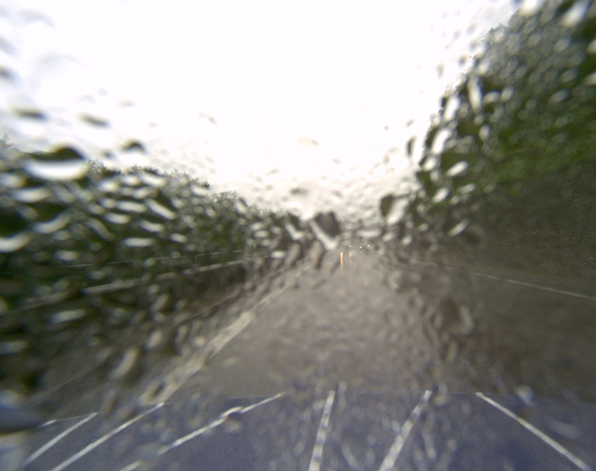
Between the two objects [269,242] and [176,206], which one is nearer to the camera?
[176,206]

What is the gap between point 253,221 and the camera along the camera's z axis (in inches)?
2935

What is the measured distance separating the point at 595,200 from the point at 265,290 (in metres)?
11.1

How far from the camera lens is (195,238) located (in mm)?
27628

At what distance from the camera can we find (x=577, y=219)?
27.4 ft

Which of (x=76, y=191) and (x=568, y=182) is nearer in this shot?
(x=568, y=182)

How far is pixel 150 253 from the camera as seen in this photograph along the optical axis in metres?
23.5

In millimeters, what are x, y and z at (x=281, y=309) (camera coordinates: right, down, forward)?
(-367, 1929, 7468)

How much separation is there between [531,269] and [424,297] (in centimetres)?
575

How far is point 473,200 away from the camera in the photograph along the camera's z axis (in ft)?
54.4

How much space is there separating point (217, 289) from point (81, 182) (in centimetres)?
1502

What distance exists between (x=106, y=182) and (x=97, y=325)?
24493 millimetres

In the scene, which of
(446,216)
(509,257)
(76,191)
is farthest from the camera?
(446,216)

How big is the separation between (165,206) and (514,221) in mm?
28030

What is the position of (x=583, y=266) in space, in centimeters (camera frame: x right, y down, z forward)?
(870, 95, 765)

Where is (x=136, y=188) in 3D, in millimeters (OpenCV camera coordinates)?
(-13934, -4100, 27491)

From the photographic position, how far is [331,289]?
999 cm

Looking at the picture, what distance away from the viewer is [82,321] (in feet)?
14.1

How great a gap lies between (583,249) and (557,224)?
1.75 metres

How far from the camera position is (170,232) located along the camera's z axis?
2610 cm

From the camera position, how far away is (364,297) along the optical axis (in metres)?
8.53

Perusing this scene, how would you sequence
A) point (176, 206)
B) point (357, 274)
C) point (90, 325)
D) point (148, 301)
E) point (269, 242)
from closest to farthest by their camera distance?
1. point (90, 325)
2. point (148, 301)
3. point (357, 274)
4. point (176, 206)
5. point (269, 242)

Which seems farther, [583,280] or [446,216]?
[446,216]
